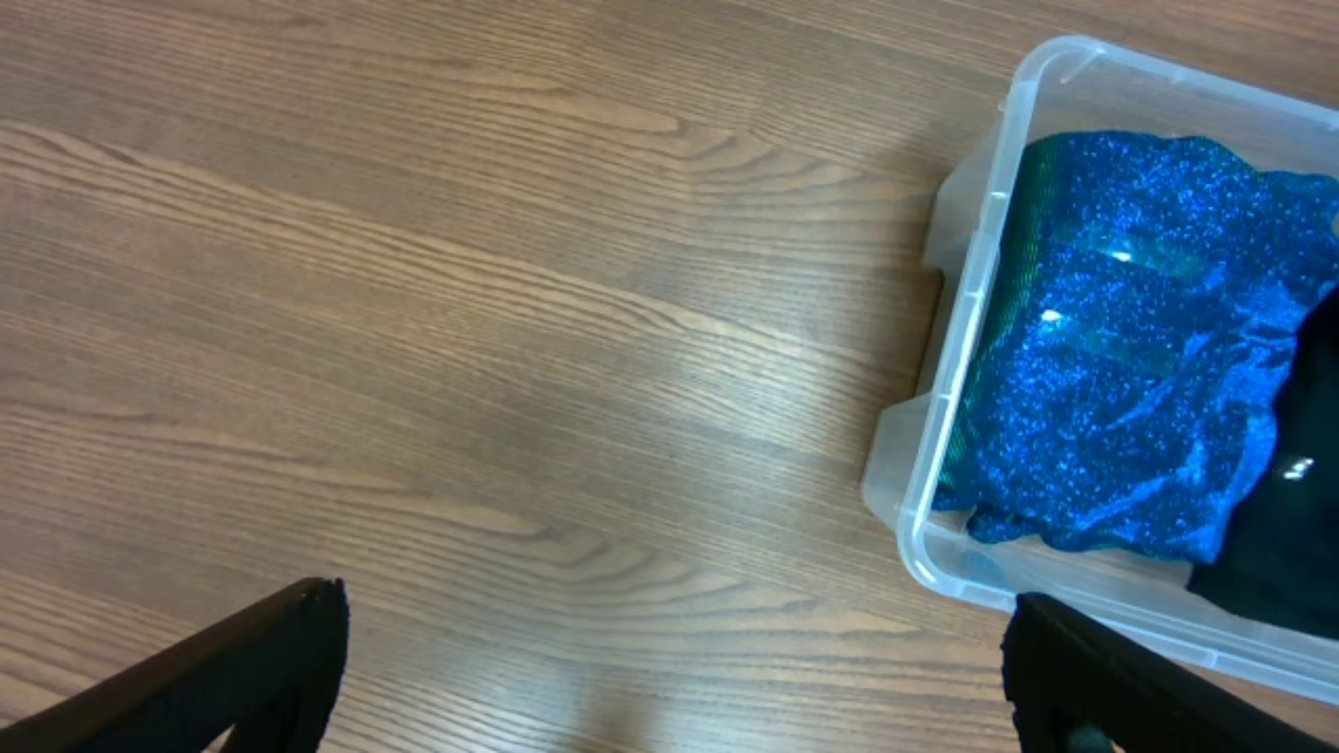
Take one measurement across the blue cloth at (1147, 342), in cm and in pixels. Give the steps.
Actual size ~ 20.6 cm
Opposite edges: (1095, 546), (1200, 139)
Size in pixels = sqrt((1200 - 1095)**2 + (546 - 139)**2) = 420 px
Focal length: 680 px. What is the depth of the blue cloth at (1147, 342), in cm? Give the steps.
Depth = focal length * actual size / size in pixels = 680 * 20.6 / 420 = 33.4 cm
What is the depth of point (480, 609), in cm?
44.4
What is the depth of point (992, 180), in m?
0.33
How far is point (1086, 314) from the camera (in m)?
0.33
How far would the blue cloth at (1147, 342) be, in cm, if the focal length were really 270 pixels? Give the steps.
Depth = focal length * actual size / size in pixels = 270 * 20.6 / 420 = 13.2 cm
